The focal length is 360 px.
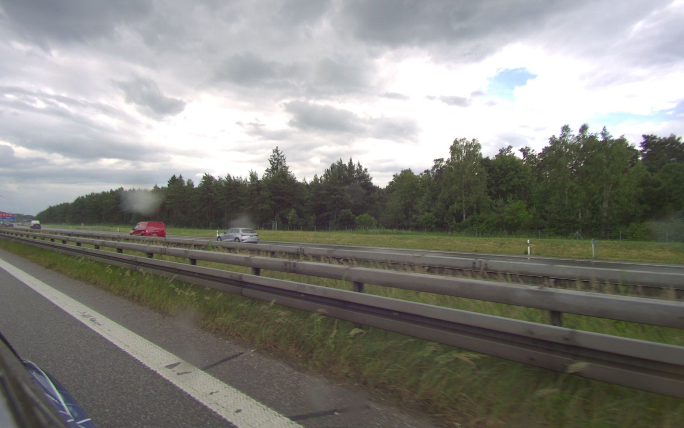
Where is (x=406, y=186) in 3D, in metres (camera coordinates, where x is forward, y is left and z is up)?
(66.43, -12.98, 4.86)

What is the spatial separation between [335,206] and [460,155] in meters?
22.8

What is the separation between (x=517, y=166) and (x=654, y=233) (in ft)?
73.1

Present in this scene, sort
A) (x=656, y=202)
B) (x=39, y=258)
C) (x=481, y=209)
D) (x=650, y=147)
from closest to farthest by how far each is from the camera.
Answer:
(x=39, y=258) < (x=656, y=202) < (x=481, y=209) < (x=650, y=147)

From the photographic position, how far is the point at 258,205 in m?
79.0

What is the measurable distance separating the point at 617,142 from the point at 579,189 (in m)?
6.24

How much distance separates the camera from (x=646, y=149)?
68023 millimetres

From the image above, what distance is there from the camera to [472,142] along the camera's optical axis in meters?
51.9

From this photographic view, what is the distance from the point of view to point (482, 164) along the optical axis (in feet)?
188

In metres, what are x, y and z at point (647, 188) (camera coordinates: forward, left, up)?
(43.87, -38.39, 2.85)

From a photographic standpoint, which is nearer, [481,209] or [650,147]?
[481,209]

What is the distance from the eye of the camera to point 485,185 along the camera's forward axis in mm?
51782

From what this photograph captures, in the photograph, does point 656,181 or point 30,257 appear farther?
point 656,181

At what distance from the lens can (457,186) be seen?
51.2 meters

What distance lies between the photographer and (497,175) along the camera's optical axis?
56.9 metres

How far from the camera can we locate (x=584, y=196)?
39.6 metres

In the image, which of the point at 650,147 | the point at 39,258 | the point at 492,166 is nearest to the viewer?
the point at 39,258

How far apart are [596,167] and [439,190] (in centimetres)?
2531

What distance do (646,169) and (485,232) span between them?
894 inches

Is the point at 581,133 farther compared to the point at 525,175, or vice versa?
the point at 525,175

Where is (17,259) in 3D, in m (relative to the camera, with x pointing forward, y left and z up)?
(14.18, 12.75, -1.82)

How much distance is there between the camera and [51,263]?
37.7ft

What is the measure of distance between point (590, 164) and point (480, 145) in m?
13.6
